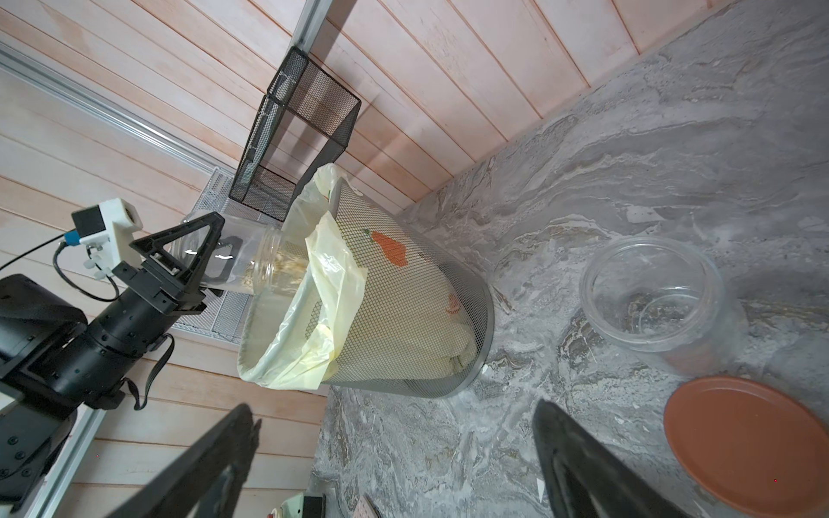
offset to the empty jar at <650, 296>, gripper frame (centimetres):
24.9 to the right, 7.3 down, 17.8 forward
